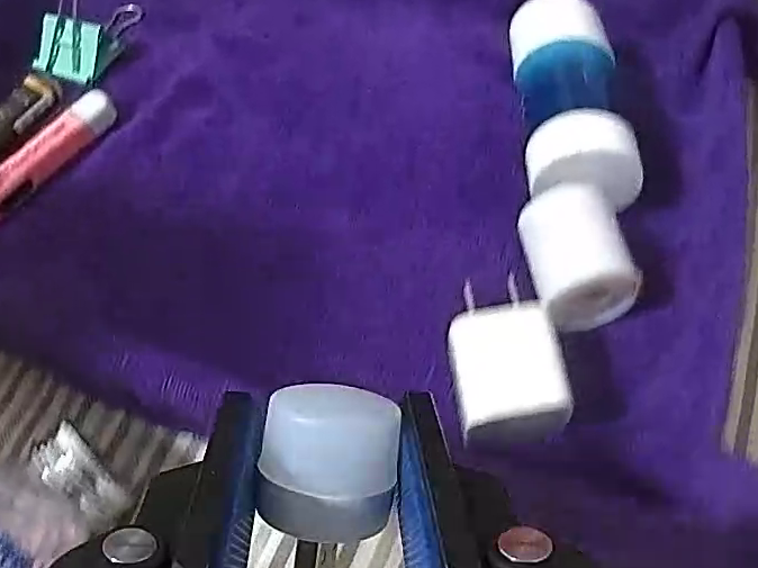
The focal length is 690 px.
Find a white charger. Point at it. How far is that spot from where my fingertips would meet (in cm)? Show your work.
Where the fingertips would meet: at (333, 427), depth ~ 12.9 cm
White charger: at (510, 377), depth ~ 16.2 cm
Ahead = object depth - fingertip depth = 16.2 - 12.9 = 3.3 cm
Right of the fingertips ~ 4.3 cm
Down from the fingertips ~ -0.2 cm
Total distance = sqrt(ahead**2 + right**2 + down**2) = sqrt(3.3**2 + 4.3**2 + (-0.2)**2) = 5.4 cm
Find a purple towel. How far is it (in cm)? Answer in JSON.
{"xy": [303, 179], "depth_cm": 24.1}
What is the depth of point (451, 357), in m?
0.176
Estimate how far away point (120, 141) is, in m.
0.267
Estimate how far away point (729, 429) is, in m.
0.170
